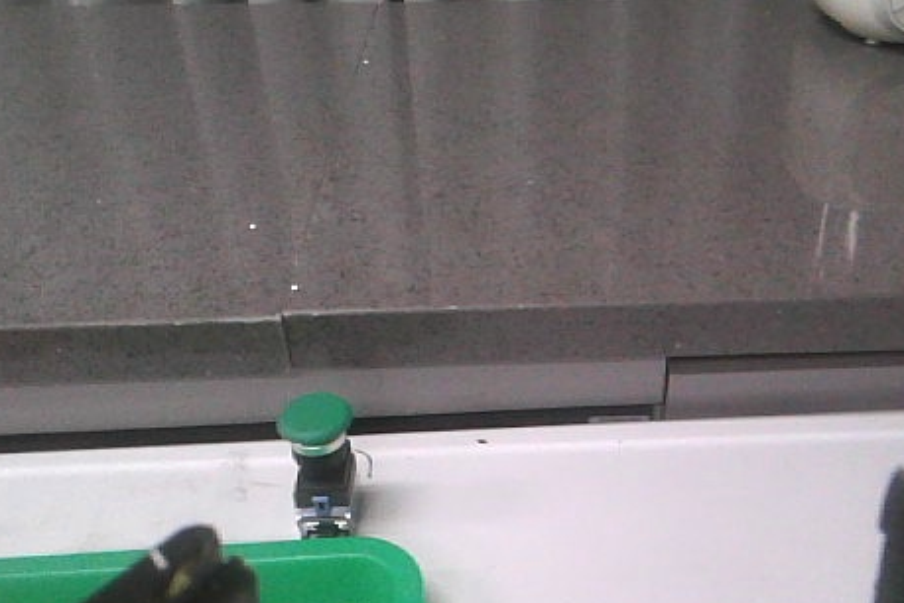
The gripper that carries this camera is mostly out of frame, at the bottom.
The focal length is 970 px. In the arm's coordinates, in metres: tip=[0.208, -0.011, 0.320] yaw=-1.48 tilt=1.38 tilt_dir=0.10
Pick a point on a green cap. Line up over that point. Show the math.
Green cap: pixel (318, 418)
Going straight down, the gripper lands: below the picture
Offset right in the picture ≈ -0.130 m
Offset up in the picture ≈ 0.323 m
Picture right, in the arm's axes = (cos(yaw), sin(yaw)) = (cos(-1.48), sin(-1.48)) = (0.091, -0.996)
Picture up, in the arm's axes = (-sin(yaw), cos(yaw)) = (0.996, 0.091)
Move = offset right × picture right + offset up × picture up = -0.130 × (0.091, -0.996) + 0.323 × (0.996, 0.091) = (0.310, 0.159) m
Goal = tip + move = (0.208, -0.011) + (0.310, 0.159) = (0.518, 0.148) m
Length of the move = √(0.310² + 0.159²) = 0.348 m
Lined up before moving (within 0.02 m)? 0.348 ≥ 0.02, so no
